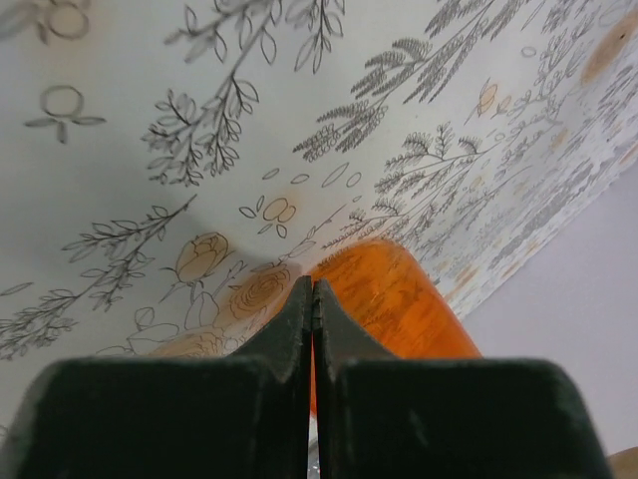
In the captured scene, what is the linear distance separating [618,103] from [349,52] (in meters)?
0.305

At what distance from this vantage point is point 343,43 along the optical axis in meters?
0.092

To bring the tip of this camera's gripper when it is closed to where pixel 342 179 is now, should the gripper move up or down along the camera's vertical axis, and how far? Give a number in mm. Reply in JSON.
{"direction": "up", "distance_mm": 38}

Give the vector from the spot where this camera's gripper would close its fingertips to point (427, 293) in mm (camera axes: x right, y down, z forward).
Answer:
(53, 7, 31)

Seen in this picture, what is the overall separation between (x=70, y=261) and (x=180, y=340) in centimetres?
6.0

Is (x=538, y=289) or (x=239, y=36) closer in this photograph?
(x=239, y=36)

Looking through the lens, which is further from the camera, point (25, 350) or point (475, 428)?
point (25, 350)

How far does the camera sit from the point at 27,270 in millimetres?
81

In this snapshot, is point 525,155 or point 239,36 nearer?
point 239,36

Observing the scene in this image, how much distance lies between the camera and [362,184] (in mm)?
141

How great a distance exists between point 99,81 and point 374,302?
135 mm

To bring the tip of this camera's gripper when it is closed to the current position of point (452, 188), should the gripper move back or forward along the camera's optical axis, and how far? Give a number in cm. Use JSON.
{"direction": "forward", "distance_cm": 5.0}

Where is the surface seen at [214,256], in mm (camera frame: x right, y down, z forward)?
(-31, 5, 117)

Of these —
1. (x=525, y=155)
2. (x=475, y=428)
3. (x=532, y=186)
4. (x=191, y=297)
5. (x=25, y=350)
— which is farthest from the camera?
(x=532, y=186)

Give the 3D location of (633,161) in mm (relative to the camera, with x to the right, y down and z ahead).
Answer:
(493, -124, 603)

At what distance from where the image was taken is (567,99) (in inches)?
8.55

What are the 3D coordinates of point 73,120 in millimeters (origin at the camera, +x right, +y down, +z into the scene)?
(-42, -21, 66)

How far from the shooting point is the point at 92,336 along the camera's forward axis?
107mm

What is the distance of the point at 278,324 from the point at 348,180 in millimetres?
59

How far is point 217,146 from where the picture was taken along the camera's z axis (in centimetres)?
9.0

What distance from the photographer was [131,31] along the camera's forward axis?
0.063 metres

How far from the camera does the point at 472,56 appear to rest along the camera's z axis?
129 millimetres

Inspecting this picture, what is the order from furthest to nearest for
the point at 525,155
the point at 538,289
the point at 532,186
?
the point at 538,289 > the point at 532,186 > the point at 525,155

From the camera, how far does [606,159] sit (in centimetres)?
43.7

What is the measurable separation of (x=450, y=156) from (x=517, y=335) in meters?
0.523

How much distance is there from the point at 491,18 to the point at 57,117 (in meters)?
0.123

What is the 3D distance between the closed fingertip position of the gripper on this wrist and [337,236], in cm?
2.3
